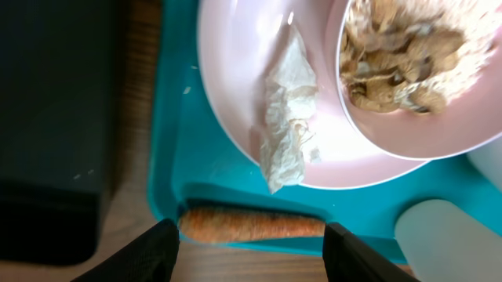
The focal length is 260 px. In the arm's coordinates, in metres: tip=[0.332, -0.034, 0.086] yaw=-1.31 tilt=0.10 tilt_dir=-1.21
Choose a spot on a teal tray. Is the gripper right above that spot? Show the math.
Teal tray: pixel (202, 171)
Going straight down, the gripper lands at: (239, 148)
Gap right in the image ≈ -0.026 m
Gap up in the image ≈ -0.029 m
Image right, in the arm's axes = (cos(yaw), sin(yaw)) = (cos(-1.31), sin(-1.31)) = (0.258, -0.966)
Image up, in the arm's axes = (-sin(yaw), cos(yaw)) = (0.966, 0.258)
Move = gap right · image right + gap up · image up = -0.026 · (0.258, -0.966) + (-0.029) · (0.966, 0.258) = (-0.035, 0.018) m
New position = tip + move = (0.332, -0.034) + (-0.035, 0.018) = (0.297, -0.016) m
Length of the move = √((-0.035)² + 0.018²) = 0.039 m
Lined up (within 0.02 m)? 0.039 ≥ 0.02, so no
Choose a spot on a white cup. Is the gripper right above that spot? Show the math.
White cup: pixel (450, 247)
Going straight down, the gripper lands at: (239, 148)
Gap right in the image ≈ 0.144 m
Gap up in the image ≈ -0.067 m
Image right, in the arm's axes = (cos(yaw), sin(yaw)) = (cos(-1.31), sin(-1.31)) = (0.258, -0.966)
Image up, in the arm's axes = (-sin(yaw), cos(yaw)) = (0.966, 0.258)
Move = gap right · image right + gap up · image up = 0.144 · (0.258, -0.966) + (-0.067) · (0.966, 0.258) = (-0.028, -0.156) m
New position = tip + move = (0.332, -0.034) + (-0.028, -0.156) = (0.304, -0.190) m
Length of the move = √((-0.028)² + (-0.156)²) = 0.158 m
Lined up (within 0.02 m)? 0.158 ≥ 0.02, so no
